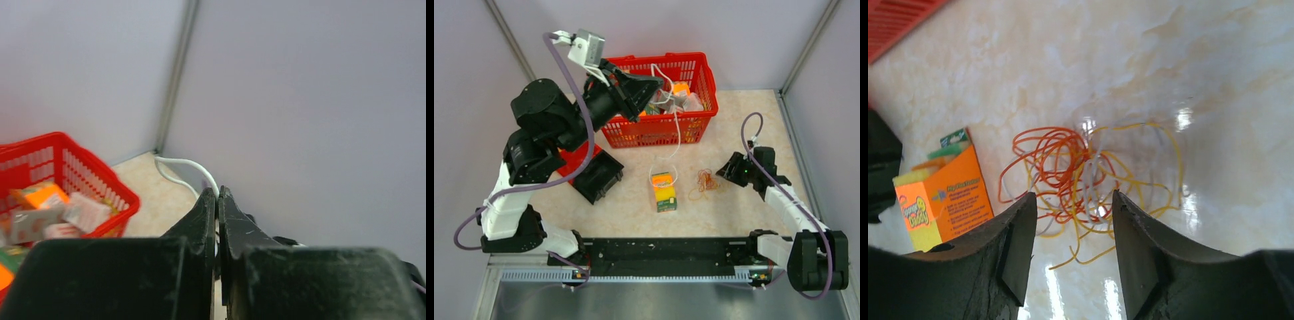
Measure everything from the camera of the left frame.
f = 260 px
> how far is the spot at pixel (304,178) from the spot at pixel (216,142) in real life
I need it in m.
~0.332 metres
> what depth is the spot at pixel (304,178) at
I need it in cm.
~79.4 centimetres
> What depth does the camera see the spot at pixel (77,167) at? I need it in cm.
~67.3 centimetres
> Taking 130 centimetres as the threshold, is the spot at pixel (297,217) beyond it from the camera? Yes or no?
no
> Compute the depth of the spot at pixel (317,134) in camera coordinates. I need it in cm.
~72.7 centimetres
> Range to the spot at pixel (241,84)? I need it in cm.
~81.7 centimetres
